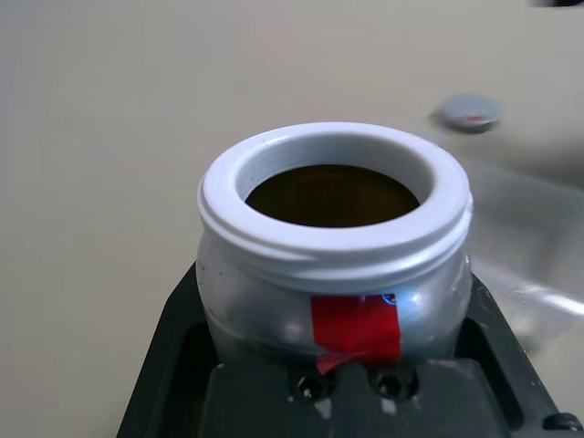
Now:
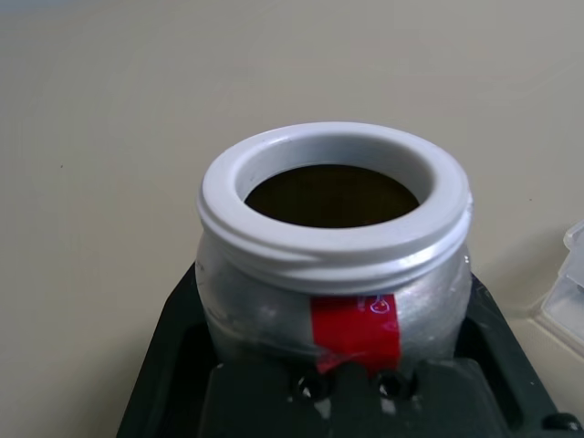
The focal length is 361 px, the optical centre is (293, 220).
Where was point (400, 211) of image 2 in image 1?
on the gripper
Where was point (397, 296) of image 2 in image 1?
moved
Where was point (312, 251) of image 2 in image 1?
moved
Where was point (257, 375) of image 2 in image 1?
on the gripper
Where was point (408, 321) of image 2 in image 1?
moved
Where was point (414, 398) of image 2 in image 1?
on the gripper
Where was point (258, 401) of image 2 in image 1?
on the gripper
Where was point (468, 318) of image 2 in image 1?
on the gripper
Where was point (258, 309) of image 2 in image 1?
moved
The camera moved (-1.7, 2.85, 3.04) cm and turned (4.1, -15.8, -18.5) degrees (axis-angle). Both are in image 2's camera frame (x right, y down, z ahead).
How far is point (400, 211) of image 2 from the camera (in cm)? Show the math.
In image 1: it moves with the camera, so can't triangulate
Depth by eye ≈ 9.3 cm
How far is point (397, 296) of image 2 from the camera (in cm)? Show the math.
In image 1: it moved, so can't triangulate
Depth by eye ≈ 6.7 cm
